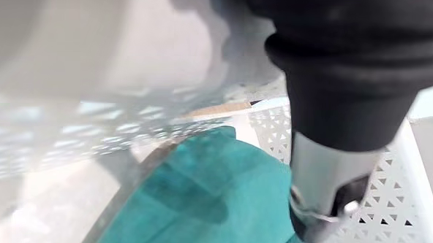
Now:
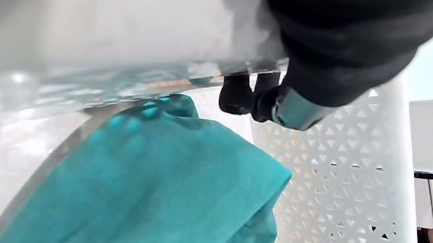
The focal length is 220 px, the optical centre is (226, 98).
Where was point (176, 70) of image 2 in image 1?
moved
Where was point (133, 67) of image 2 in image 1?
moved
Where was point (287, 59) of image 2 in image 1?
moved
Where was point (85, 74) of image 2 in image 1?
moved
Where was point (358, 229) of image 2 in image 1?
out of view
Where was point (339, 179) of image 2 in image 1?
out of view
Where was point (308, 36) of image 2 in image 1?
on the gripper
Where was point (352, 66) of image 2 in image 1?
on the gripper
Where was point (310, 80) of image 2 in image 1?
on the gripper
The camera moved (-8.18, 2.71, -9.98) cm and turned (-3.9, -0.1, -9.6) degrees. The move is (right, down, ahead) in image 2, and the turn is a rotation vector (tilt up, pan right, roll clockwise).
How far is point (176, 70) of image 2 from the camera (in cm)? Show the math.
Same point in image 1: it moved, so can't triangulate
Depth: about 6.5 cm
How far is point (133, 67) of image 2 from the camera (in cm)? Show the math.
Same point in image 1: it moved, so can't triangulate
Depth: about 5.4 cm
